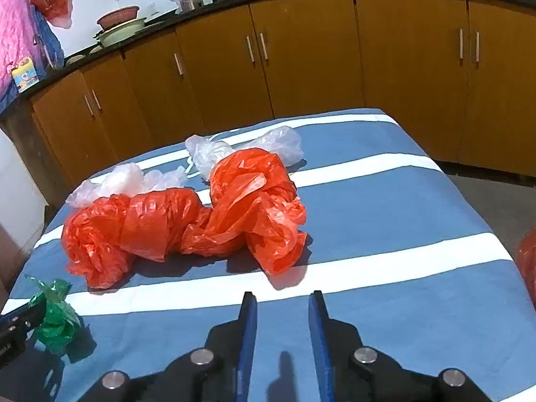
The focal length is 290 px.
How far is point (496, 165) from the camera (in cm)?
92.1
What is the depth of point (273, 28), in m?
0.888
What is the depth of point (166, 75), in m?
1.174
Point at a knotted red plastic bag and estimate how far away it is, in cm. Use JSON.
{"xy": [259, 209], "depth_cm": 19.6}
